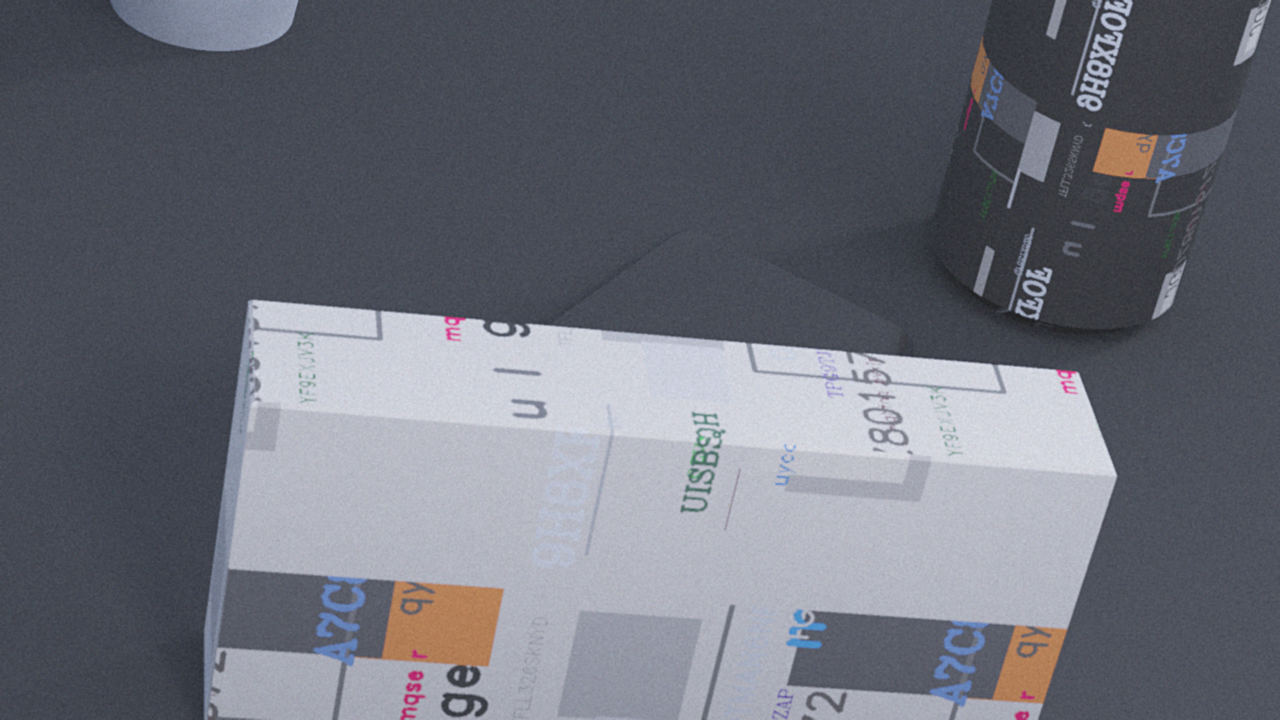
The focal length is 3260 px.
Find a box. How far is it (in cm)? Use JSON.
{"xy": [638, 527], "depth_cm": 67.7}
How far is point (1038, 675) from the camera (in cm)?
71.3
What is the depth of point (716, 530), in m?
0.679
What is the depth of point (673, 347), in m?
0.691
